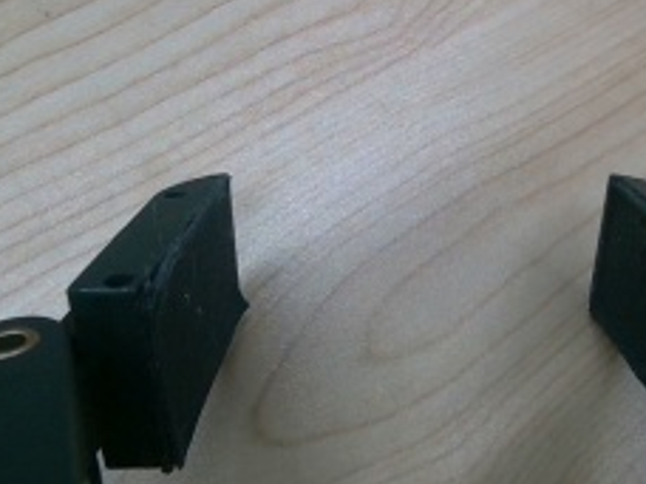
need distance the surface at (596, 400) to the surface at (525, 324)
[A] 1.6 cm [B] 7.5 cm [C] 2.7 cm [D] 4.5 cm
A
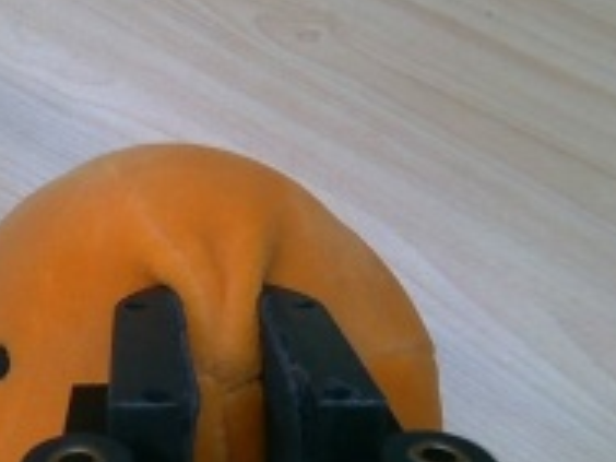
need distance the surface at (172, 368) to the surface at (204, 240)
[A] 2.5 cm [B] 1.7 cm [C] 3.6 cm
C
